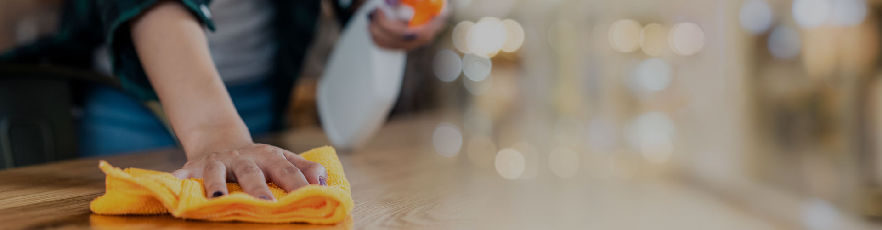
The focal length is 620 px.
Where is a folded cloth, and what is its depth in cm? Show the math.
Position in the image: (232, 204)
Endpoints: (94, 199), (351, 196)
Apparent span = sqrt((351 - 94)**2 + (199 - 196)**2) = 257 px
Physical span ~ 22.0 cm
Depth = focal length * physical span / apparent span = 620 * 22.0 / 257 = 53.1 cm
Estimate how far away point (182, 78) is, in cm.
70.9
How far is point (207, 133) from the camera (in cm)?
66.9
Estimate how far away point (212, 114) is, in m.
0.688
